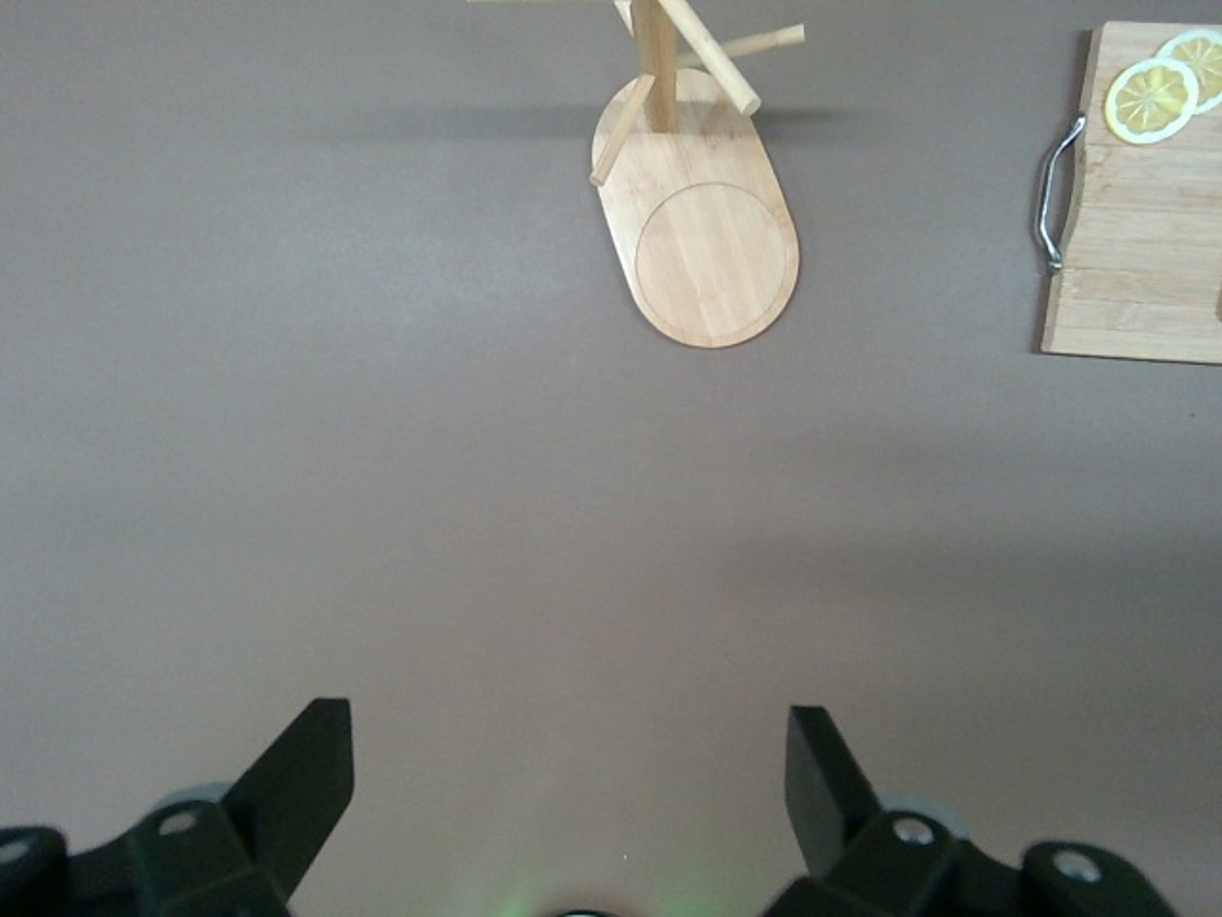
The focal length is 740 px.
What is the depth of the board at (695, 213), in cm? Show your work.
Actual size ≈ 17.2 cm
Endpoints: (665, 133), (743, 340)
Size in pixels = √((743 − 665)² + (340 − 133)²) = 221 px
Distance from the camera = focal length × actual size ÷ size in pixels = 740 × 17.2 ÷ 221 = 57.6 cm
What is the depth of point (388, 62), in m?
0.590
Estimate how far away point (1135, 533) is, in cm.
60.9
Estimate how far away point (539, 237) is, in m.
0.604
